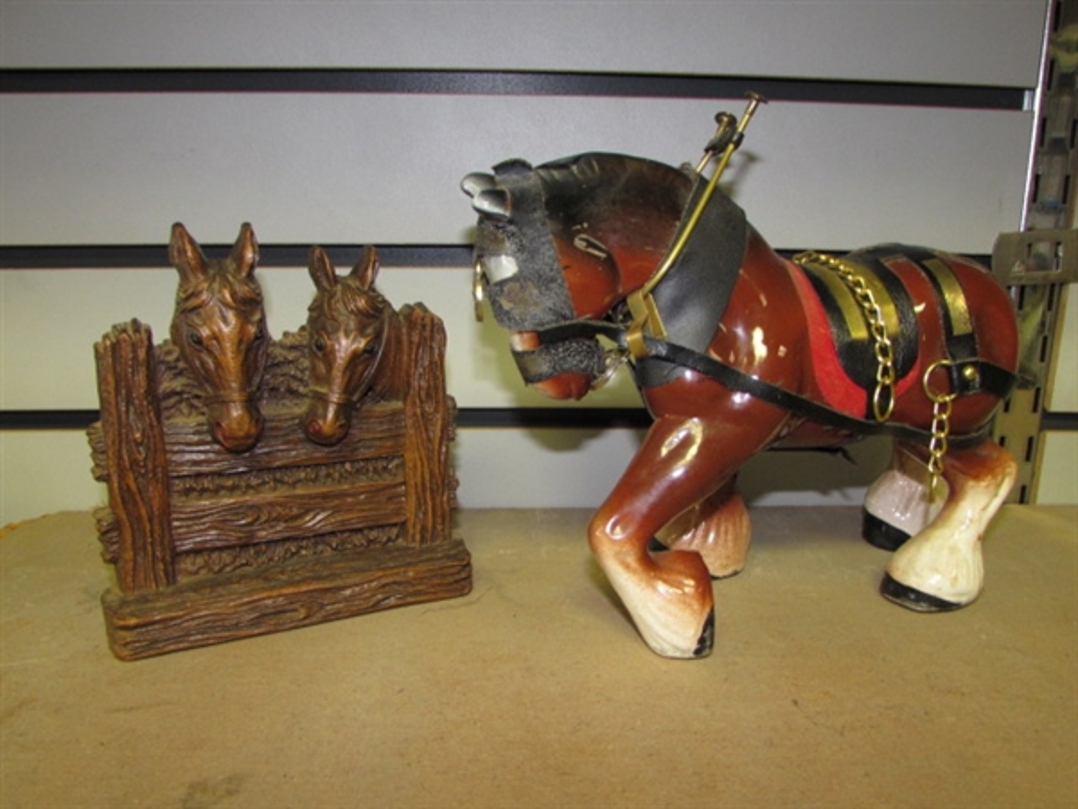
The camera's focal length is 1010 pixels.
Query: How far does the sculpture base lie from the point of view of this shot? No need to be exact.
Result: roughly 395 millimetres
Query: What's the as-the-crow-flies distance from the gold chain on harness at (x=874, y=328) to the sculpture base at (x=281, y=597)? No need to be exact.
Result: roughly 253 millimetres
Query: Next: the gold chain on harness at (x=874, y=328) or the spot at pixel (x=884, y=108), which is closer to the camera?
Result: the gold chain on harness at (x=874, y=328)
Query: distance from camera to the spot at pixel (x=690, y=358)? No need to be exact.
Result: roughly 365 millimetres
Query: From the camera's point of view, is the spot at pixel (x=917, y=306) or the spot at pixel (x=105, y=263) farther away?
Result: the spot at pixel (x=105, y=263)
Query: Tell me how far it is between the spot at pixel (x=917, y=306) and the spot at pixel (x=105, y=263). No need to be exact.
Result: roughly 380 millimetres
